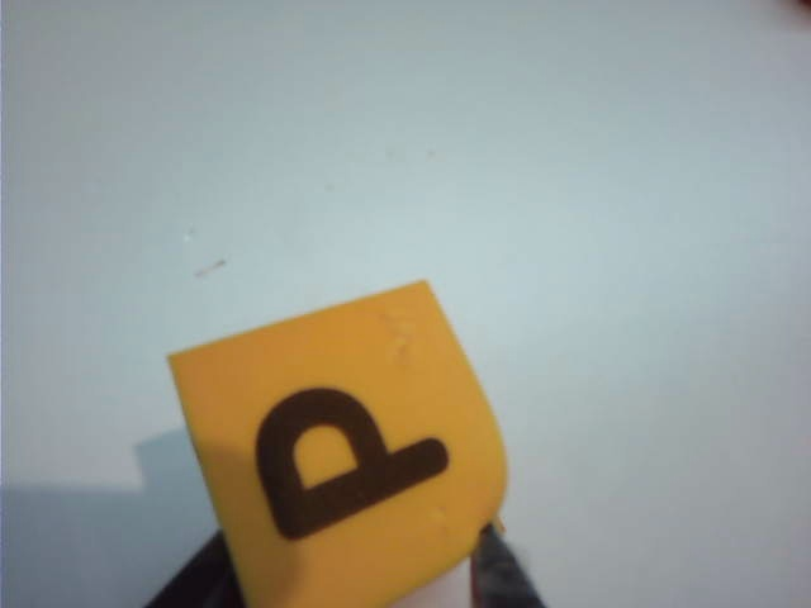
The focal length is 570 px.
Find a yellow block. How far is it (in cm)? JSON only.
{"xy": [347, 442], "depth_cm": 9.8}
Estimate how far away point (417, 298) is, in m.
0.113
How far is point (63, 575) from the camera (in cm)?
18.4
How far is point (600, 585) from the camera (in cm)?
22.7
